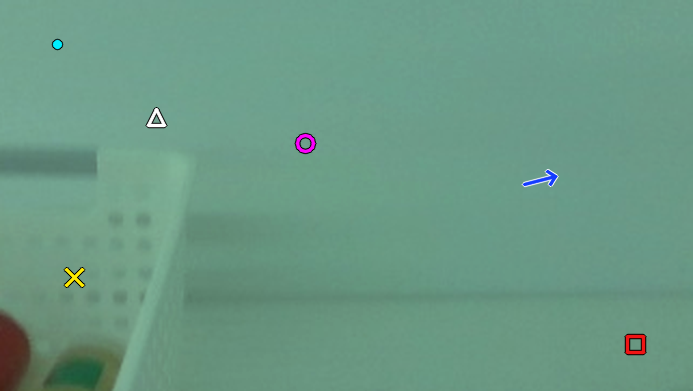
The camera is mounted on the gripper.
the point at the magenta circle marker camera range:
63.5 centimetres.
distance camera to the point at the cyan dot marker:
59.5 centimetres.
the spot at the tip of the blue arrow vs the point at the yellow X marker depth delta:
10.8 centimetres.
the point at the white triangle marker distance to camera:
62.0 centimetres.
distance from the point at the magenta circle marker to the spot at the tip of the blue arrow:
17.0 centimetres.
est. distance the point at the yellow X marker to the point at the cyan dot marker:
14.7 centimetres.
